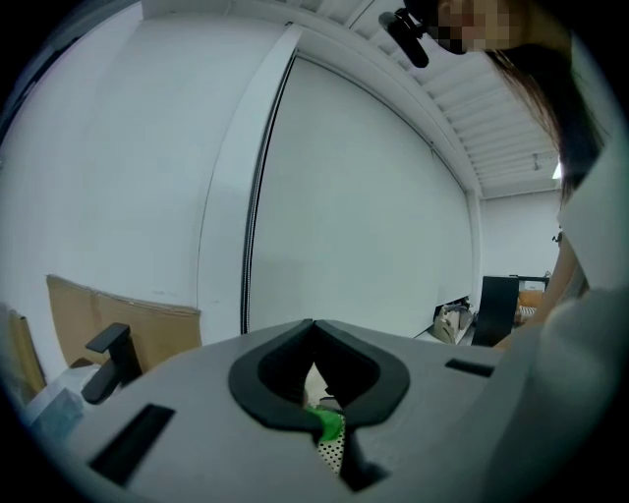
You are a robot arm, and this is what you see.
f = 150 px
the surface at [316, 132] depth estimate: 66 cm
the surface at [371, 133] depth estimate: 86 cm
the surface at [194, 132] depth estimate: 28 cm
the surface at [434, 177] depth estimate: 133 cm
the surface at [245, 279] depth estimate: 51 cm
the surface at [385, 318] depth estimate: 85 cm
